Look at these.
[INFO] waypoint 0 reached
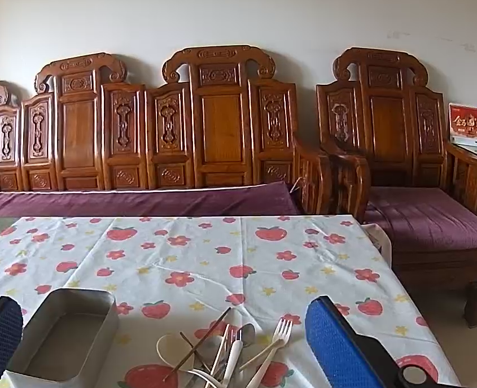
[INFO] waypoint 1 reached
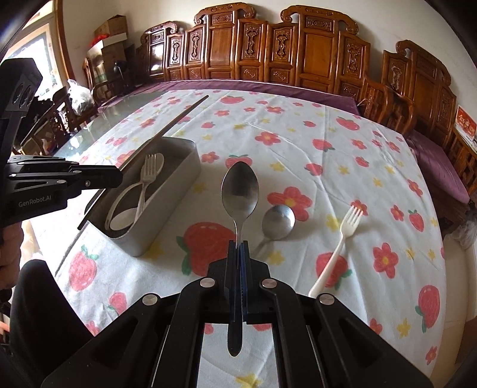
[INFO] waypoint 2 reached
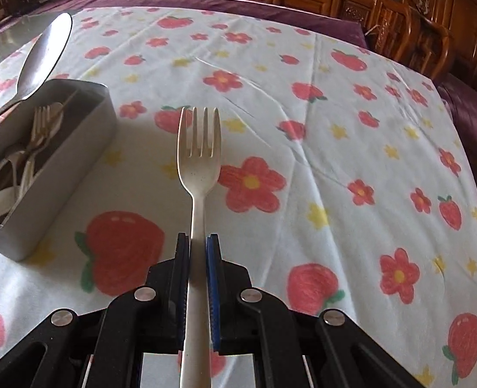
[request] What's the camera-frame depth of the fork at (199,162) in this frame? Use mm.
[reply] Depth: 145 mm.
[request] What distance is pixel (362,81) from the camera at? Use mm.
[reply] 418 mm.
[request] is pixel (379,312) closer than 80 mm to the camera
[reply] No.
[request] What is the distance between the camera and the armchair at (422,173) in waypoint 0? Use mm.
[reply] 1567 mm, roughly.
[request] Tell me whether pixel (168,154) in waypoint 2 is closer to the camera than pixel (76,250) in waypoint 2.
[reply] No.
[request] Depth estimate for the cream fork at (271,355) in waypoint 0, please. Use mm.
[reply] Approximately 466 mm.
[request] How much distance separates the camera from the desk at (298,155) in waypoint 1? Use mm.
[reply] Depth: 348 mm.
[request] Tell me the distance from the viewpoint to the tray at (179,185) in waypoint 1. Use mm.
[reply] Estimated at 271 mm.
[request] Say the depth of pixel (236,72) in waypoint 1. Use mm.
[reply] Somewhere near 1115 mm.
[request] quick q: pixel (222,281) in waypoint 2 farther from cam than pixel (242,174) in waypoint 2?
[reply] No.
